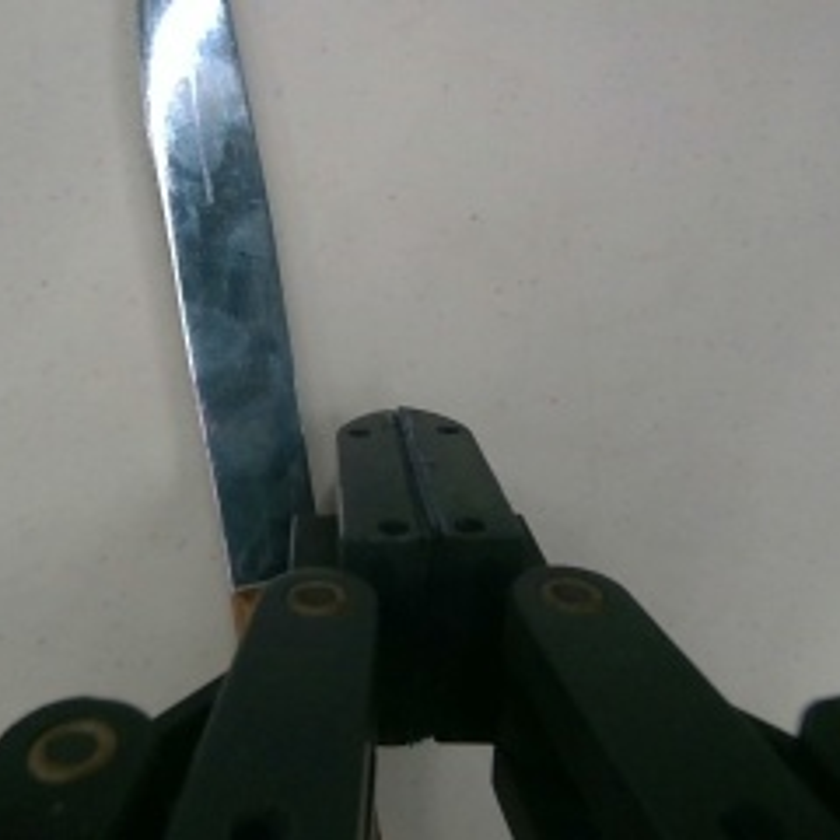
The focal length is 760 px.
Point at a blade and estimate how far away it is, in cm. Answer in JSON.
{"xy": [197, 124], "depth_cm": 11.3}
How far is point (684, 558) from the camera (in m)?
0.125
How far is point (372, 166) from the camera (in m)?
0.120
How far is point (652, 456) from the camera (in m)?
0.125
